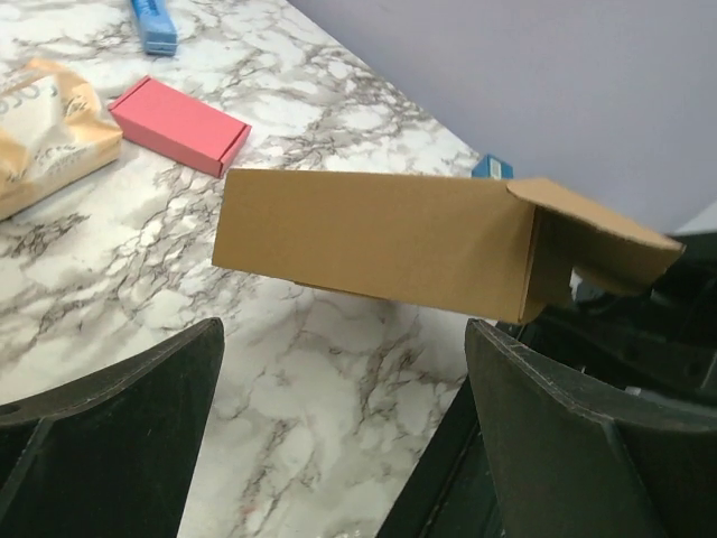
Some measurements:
If this photo were printed as a transparency, would the pink box at pixel [158, 117] appear on the left or right when viewed face-up? Answer: left
Which half of the picture (right or left) would you mask so that the pink box at pixel [158, 117] disappears? Answer: left
